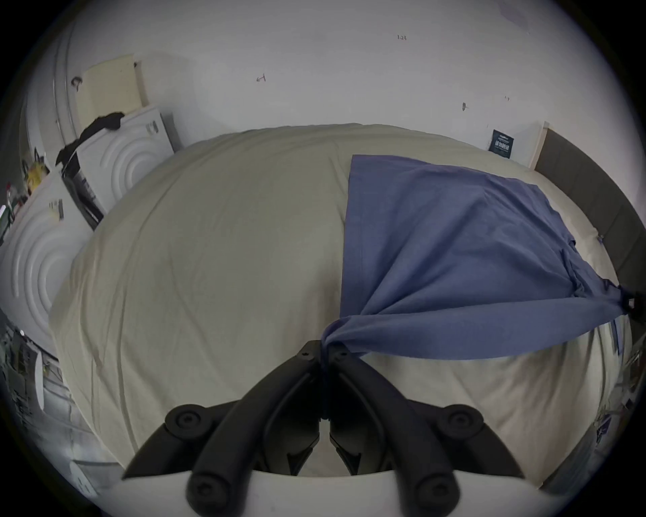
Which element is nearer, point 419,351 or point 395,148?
point 419,351

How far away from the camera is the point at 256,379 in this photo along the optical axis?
0.136 meters

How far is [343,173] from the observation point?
1.122ft

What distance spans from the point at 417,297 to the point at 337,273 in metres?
0.085

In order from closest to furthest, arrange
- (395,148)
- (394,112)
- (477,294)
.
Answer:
(477,294) → (395,148) → (394,112)

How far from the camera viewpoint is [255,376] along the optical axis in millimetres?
138

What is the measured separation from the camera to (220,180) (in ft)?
1.219

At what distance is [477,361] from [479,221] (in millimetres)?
202

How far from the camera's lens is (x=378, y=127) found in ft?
2.071

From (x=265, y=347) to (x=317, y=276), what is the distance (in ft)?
0.288

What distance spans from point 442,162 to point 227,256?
21.05 inches

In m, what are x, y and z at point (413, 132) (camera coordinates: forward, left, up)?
(0.613, -0.370, 0.520)

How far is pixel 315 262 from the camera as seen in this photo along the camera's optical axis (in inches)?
8.31

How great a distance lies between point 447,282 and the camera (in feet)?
0.564

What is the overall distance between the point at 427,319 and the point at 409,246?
9.5 cm

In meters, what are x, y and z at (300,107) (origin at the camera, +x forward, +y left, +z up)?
(0.722, 0.106, 0.726)

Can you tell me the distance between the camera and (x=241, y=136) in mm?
658

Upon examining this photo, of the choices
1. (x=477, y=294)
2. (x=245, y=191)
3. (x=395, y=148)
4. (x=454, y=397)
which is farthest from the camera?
(x=395, y=148)

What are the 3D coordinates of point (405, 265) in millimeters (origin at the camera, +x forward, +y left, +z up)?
(184, -84, -6)

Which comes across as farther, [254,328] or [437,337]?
[254,328]

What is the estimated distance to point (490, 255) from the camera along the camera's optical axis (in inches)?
7.42

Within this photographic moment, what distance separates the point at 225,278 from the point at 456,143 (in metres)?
0.906

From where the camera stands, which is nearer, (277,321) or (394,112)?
(277,321)
